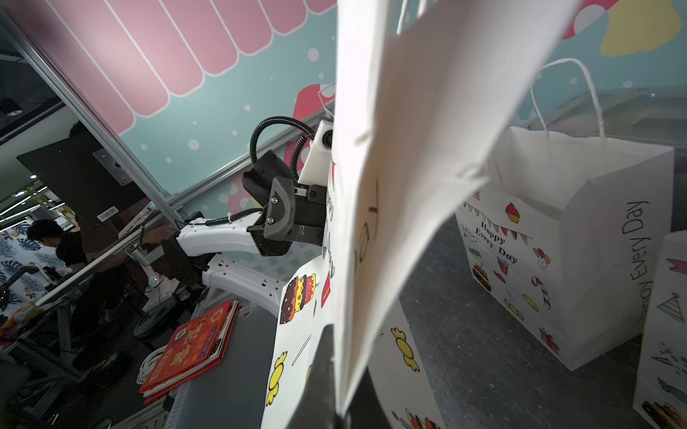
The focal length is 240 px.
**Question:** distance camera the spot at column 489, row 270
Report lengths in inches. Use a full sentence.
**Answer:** The distance between the lens and the spot at column 489, row 270 is 17.6 inches.

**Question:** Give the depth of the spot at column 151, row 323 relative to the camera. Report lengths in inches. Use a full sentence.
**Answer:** The spot at column 151, row 323 has a depth from the camera of 55.9 inches.

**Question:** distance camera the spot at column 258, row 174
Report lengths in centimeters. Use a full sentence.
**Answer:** The depth of the spot at column 258, row 174 is 36.3 centimeters.

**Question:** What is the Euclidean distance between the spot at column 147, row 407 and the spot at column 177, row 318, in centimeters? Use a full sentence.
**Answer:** From the spot at column 147, row 407 to the spot at column 177, row 318 it is 88.9 centimeters.

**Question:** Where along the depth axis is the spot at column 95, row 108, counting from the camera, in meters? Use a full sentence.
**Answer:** Looking through the camera, the spot at column 95, row 108 is about 0.608 meters away.

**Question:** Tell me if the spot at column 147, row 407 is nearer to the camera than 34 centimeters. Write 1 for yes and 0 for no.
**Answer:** 0

